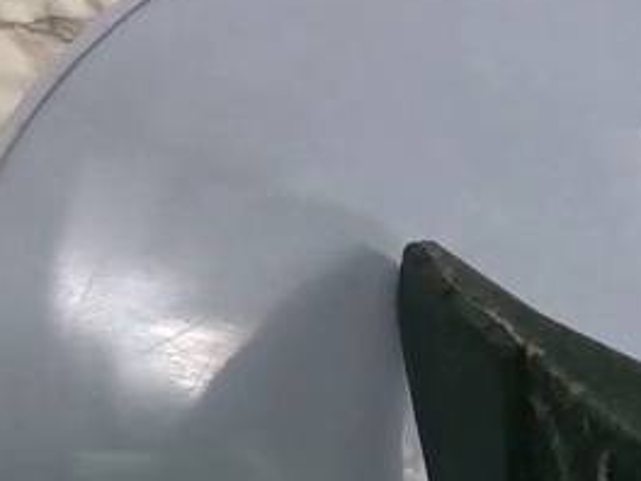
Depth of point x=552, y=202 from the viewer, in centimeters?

approximately 16.6 centimeters

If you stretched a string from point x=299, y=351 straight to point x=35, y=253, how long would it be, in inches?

approximately 1.7 inches

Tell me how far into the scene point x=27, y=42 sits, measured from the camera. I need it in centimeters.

approximately 40.6 centimeters

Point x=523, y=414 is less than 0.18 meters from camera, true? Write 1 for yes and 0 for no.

1

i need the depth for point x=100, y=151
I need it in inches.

approximately 5.6 inches

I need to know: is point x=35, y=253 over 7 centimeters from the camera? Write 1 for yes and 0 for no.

1

